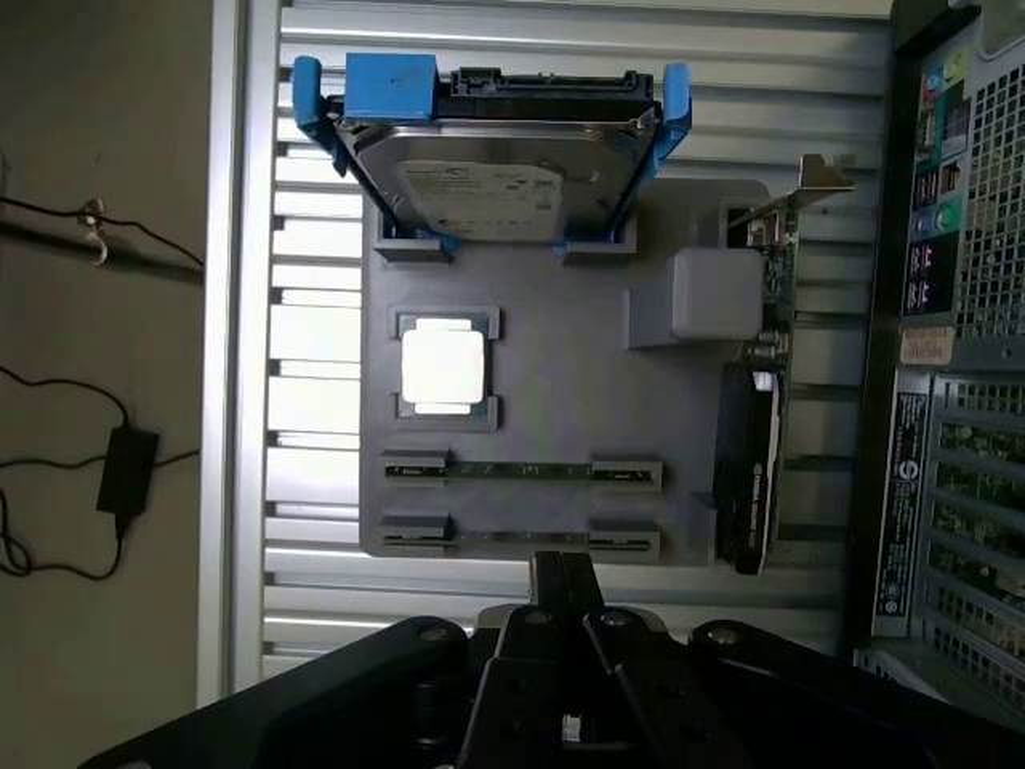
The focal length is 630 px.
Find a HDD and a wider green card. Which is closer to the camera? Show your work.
HDD: at (498, 169), depth: about 21.9 cm
Wider green card: at (758, 434), depth: about 26.6 cm
Depths: 21.9 < 26.6
Closer to the camera: HDD
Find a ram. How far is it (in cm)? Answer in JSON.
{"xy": [519, 539], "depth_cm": 34.3}
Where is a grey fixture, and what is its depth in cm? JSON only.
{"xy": [529, 306], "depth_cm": 33.6}
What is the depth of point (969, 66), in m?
0.282
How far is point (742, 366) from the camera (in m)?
0.280
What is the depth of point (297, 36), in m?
0.343
